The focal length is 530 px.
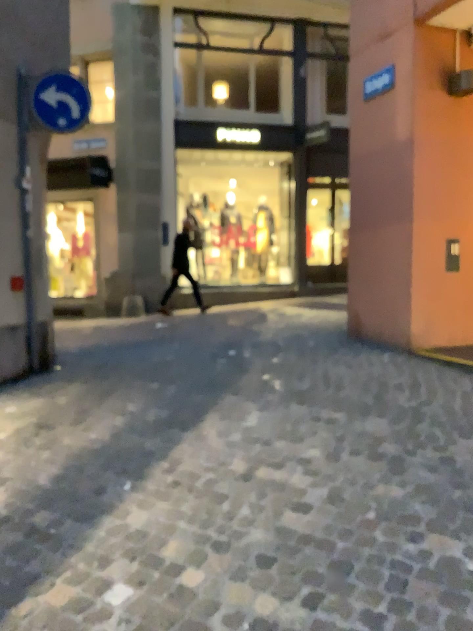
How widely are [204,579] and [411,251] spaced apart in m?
3.64

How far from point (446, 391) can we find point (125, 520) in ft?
7.83

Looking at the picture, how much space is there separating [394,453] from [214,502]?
1.01 metres

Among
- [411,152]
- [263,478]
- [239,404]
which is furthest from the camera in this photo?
[411,152]

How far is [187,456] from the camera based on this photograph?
292 centimetres

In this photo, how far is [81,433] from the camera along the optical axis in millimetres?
3352

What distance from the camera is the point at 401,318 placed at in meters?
4.84

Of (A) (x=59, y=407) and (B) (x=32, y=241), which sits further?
(B) (x=32, y=241)

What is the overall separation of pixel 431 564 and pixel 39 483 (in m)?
1.91

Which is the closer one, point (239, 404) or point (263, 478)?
point (263, 478)

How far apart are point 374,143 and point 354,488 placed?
11.7ft

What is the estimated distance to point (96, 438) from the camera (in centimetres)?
325

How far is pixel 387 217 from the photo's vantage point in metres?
4.92

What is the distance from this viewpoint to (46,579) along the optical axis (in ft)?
6.43

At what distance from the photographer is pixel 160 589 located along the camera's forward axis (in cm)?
188

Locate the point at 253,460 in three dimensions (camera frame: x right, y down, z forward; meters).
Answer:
(0.10, 0.81, 2.81)

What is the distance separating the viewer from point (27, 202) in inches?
185

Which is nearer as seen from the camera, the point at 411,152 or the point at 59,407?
the point at 59,407

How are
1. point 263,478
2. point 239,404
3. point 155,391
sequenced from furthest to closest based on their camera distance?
point 155,391 → point 239,404 → point 263,478

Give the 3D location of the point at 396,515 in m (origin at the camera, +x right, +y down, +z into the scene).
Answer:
(0.67, 0.86, 2.21)

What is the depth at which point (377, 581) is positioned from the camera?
1.83 metres

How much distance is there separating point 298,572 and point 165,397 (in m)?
2.18

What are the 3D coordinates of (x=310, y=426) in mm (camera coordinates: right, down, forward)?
(456, 716, 3219)
